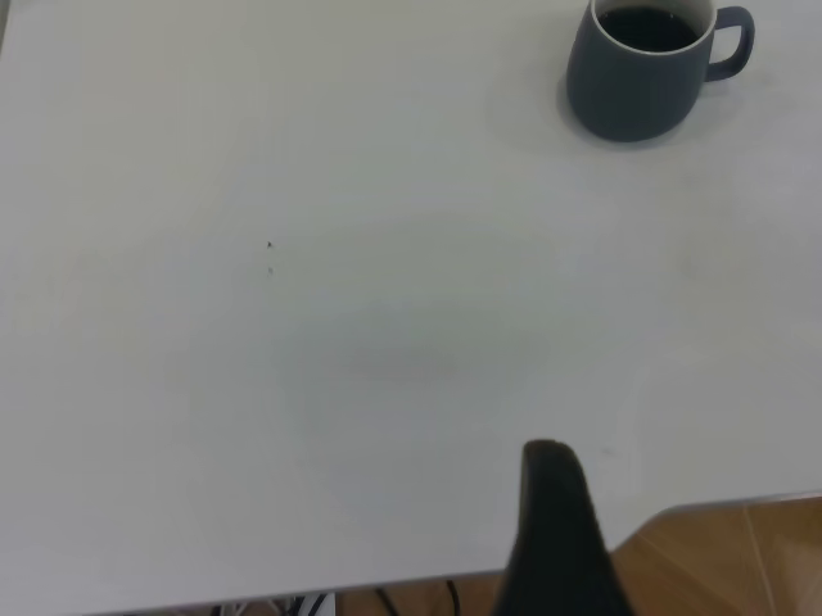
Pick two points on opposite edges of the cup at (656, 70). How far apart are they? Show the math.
Physical span ~ 13.0 cm
Endpoints: (568, 70), (741, 70)
Span in pixels = 741 - 568 = 173 px
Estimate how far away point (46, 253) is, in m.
0.578
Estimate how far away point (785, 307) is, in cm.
51.8
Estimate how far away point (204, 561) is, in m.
0.476
